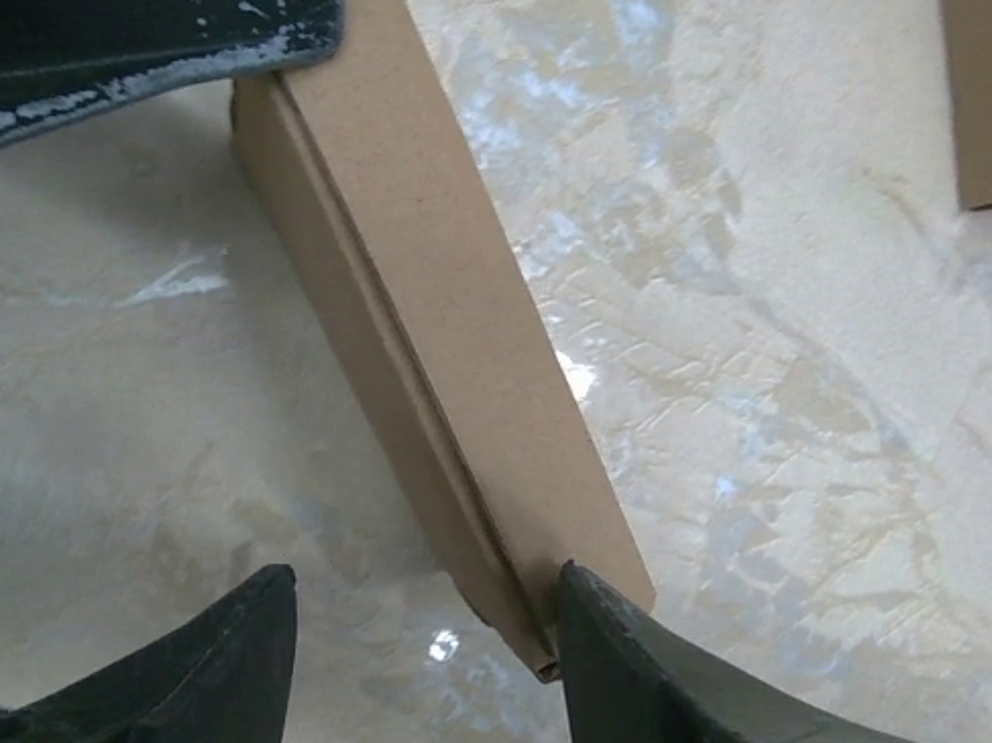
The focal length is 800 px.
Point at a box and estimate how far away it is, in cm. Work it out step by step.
Location: (349, 143)
Edges: (317, 68), (555, 608)
Apparent size = sqrt((555 - 317)^2 + (608 - 68)^2) = 590 px
Real size ≈ 10.2 cm
Distance = focal length * real size / apparent size = 800 * 10.2 / 590 = 13.8 cm
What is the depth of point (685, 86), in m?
0.237
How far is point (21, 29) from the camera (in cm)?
9.7
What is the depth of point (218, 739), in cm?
9.6
